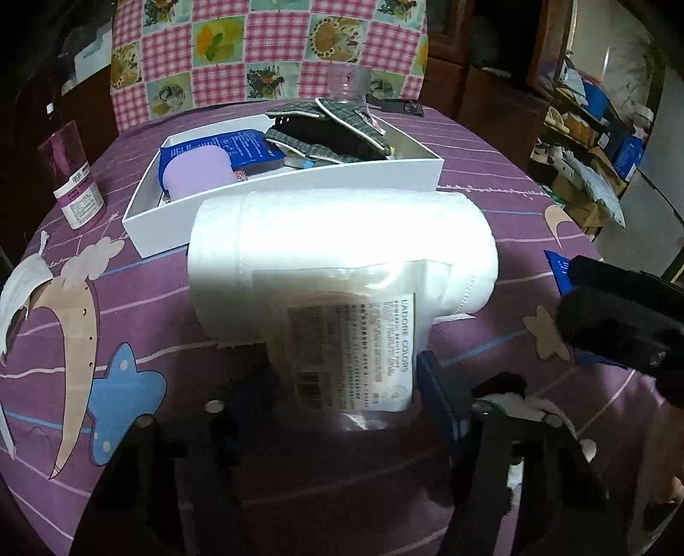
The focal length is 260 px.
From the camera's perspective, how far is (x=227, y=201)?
0.109m

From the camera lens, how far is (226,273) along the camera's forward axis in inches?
3.79

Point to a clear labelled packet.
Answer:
(351, 337)

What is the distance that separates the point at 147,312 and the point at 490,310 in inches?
9.08

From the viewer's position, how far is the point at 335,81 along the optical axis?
0.376m

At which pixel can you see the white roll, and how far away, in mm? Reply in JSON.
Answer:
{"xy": [334, 239], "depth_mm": 104}

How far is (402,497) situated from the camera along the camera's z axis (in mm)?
89

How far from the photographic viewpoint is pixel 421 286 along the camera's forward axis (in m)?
0.104

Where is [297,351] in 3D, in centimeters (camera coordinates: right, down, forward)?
(-1.9, 2.4, 9.7)

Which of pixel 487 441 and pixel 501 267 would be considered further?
pixel 501 267

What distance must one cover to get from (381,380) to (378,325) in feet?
0.074

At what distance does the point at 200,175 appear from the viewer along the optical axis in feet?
0.566

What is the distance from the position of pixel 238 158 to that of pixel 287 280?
0.623ft

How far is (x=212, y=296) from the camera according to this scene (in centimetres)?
9.7

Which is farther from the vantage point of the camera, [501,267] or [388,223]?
[501,267]

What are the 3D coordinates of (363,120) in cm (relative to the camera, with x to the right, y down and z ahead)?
(1.3, -14.2, 19.2)

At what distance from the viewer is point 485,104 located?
543 mm

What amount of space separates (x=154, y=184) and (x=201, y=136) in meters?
0.112
